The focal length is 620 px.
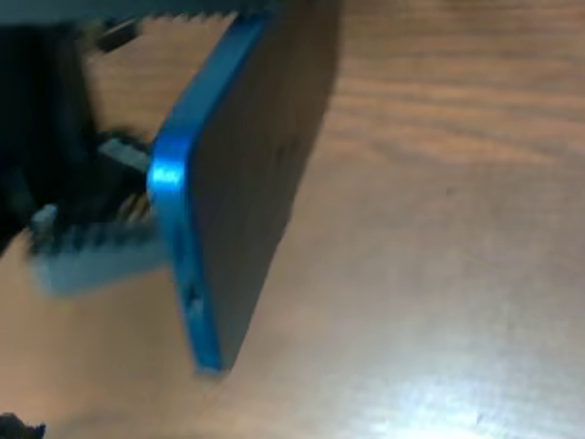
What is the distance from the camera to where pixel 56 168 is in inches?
8.49

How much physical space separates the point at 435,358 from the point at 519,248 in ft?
0.261

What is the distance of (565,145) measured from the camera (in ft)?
1.064

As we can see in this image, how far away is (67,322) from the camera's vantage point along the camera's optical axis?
0.476 metres

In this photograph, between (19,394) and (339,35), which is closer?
(339,35)

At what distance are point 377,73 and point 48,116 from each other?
0.218 metres

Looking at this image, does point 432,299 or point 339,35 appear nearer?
point 339,35

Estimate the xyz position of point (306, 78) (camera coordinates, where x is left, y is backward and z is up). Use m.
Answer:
(-0.005, -0.193, 0.044)

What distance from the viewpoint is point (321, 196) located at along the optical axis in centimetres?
38.6

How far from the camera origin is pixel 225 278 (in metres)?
0.142

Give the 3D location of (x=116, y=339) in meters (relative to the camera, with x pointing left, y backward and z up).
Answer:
(0.128, -0.455, -0.088)

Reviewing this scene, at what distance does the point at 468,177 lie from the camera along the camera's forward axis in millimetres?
347

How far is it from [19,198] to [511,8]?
0.273 m

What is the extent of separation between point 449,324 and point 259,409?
0.457 feet

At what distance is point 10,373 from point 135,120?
231mm

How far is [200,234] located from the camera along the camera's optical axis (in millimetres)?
123

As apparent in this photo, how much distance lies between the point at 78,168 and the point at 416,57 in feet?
0.707

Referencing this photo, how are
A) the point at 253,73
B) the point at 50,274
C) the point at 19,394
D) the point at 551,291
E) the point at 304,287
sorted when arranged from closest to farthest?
the point at 253,73 < the point at 50,274 < the point at 551,291 < the point at 304,287 < the point at 19,394

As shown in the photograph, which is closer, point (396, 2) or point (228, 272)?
point (228, 272)

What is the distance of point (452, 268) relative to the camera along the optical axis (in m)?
0.350

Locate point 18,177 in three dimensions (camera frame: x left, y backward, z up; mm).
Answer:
(86, -198, 13)

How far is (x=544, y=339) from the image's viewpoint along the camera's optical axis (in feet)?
1.075

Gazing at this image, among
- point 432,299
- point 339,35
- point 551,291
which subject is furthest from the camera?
point 432,299
